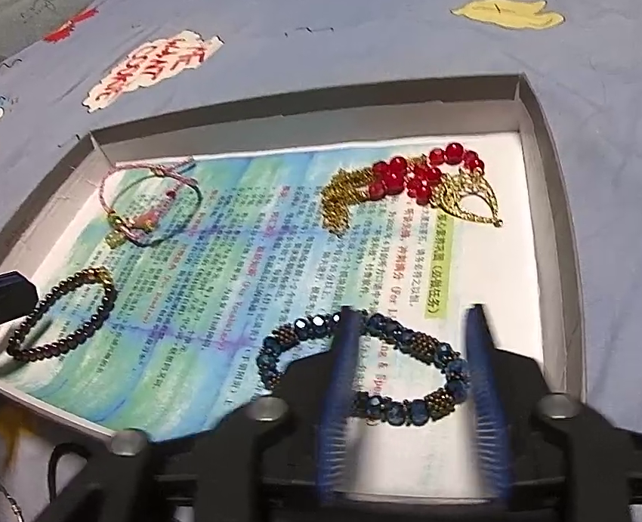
Input: Which of pixel (63, 13) and pixel (155, 57) is the camera farther from?
Output: Pixel (63, 13) is farther.
Input: Estimate how far pixel (358, 22) lies from pixel (105, 370) in the physical scene. Answer in cm.
Output: Around 35.5 centimeters, point to point.
Input: So how far away from us is pixel (60, 414) in this picture in cm?
Output: Roughly 13.7 centimeters.
